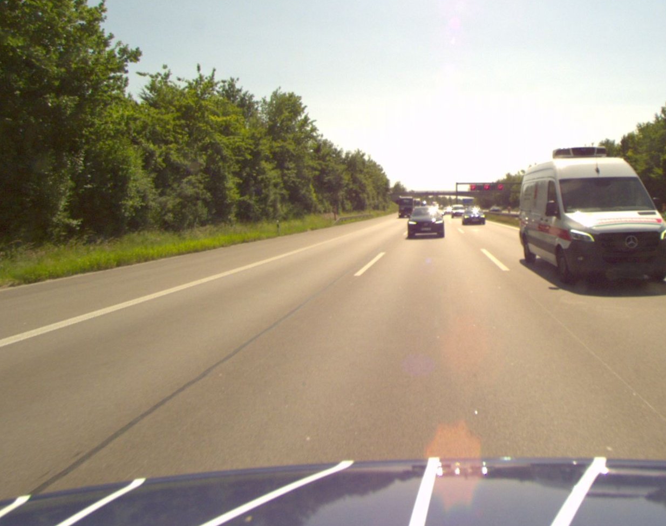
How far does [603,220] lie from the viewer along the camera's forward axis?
10.8 meters

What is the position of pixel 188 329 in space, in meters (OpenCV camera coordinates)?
(-2.00, 0.93, 8.01)

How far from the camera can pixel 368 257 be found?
1722 cm

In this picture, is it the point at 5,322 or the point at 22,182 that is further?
the point at 22,182

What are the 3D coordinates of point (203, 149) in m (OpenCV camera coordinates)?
(-8.03, -7.54, 33.98)

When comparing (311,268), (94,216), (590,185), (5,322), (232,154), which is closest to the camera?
(5,322)

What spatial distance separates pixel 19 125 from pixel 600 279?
18.0 meters

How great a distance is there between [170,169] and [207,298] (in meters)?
17.7

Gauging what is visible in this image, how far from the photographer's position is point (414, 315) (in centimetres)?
759

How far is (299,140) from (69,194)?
116ft

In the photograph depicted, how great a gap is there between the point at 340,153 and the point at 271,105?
22808 mm

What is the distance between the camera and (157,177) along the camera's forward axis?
2826 cm

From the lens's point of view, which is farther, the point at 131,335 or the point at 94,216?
the point at 94,216

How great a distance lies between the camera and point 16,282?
14.2 metres

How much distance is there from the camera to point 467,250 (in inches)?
686

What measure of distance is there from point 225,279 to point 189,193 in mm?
17194

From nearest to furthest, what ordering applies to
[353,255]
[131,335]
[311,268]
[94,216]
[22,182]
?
1. [131,335]
2. [311,268]
3. [353,255]
4. [22,182]
5. [94,216]

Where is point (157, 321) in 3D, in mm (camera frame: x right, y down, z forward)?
(-2674, 879, 8813)

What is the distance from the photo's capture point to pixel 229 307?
9528 millimetres

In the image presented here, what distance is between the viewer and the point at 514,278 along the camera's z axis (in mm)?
10492

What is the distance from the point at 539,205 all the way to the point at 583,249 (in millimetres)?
2595

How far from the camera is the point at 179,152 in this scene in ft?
96.3

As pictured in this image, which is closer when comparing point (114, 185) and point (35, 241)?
point (35, 241)
